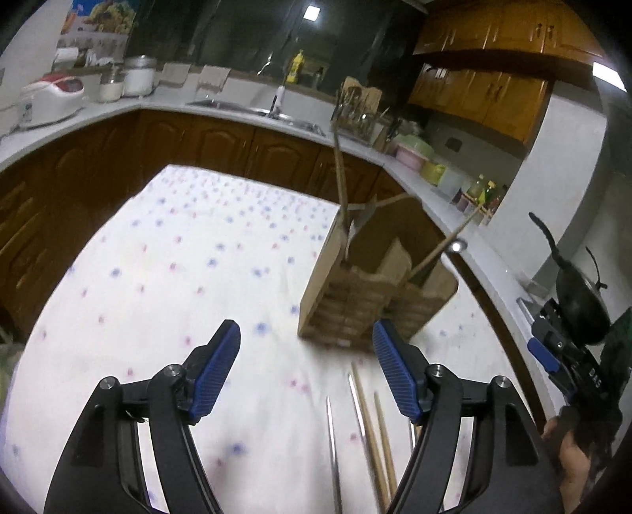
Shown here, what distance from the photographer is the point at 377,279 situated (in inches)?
8.67

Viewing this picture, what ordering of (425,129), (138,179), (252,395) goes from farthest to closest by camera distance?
(425,129) > (138,179) > (252,395)

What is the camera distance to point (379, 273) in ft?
0.894

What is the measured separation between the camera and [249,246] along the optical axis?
0.377m

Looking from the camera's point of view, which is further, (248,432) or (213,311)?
(213,311)

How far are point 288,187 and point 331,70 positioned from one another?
106.5 centimetres

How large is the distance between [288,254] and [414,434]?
32.1 centimetres

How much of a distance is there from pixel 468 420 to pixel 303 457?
0.252 m

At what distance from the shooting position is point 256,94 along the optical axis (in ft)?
4.575

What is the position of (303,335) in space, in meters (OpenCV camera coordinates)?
(0.000, 0.088, 0.278)

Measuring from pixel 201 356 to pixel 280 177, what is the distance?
4.225 feet

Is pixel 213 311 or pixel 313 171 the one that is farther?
pixel 313 171

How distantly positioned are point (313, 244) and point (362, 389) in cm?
26.6

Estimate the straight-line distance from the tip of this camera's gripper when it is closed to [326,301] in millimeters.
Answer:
113

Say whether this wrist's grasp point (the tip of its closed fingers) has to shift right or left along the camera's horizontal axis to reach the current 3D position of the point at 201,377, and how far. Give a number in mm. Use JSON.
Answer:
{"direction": "left", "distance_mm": 35}

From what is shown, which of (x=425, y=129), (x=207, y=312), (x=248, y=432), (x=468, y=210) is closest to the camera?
(x=248, y=432)

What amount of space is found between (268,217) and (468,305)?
47.8 cm

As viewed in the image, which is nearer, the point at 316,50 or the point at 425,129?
the point at 316,50

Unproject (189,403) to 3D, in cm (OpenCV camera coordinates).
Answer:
(-3.7, 4.6, 6.2)

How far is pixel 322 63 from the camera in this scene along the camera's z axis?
138.4 centimetres

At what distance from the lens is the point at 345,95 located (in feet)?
4.249

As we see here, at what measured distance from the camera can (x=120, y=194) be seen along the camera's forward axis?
3.581 ft

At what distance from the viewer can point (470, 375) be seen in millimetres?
301

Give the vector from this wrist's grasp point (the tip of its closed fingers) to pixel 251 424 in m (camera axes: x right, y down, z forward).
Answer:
(-0.047, 0.115, 0.051)

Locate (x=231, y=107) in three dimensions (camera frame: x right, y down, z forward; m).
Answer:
(-0.473, -0.988, 1.310)

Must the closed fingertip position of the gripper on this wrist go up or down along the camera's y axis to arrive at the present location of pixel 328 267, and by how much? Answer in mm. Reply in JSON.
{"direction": "up", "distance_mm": 28}

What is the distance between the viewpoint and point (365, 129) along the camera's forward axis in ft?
4.677
